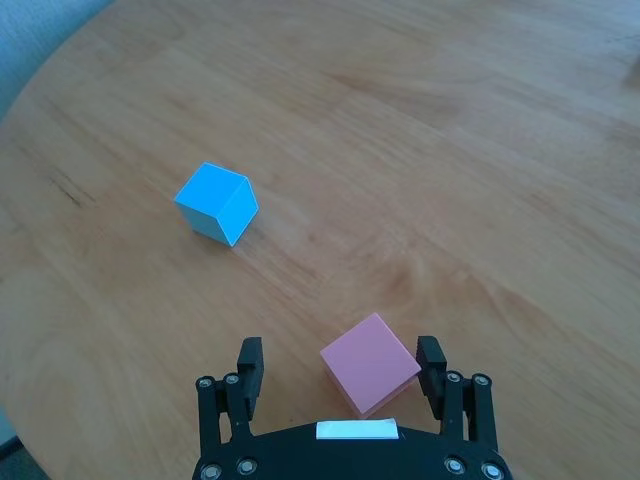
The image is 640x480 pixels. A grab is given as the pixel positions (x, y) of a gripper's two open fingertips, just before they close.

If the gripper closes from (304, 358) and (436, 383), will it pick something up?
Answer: Yes

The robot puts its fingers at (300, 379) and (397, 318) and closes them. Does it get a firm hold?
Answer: Yes

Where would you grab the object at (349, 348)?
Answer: [[320, 408], [412, 340]]

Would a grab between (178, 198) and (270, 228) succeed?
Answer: Yes

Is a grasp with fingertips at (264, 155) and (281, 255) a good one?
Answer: No

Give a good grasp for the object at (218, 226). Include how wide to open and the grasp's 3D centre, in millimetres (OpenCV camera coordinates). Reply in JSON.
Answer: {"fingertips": [[172, 210], [274, 215]], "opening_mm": 63, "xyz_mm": [-55, -19, 233]}

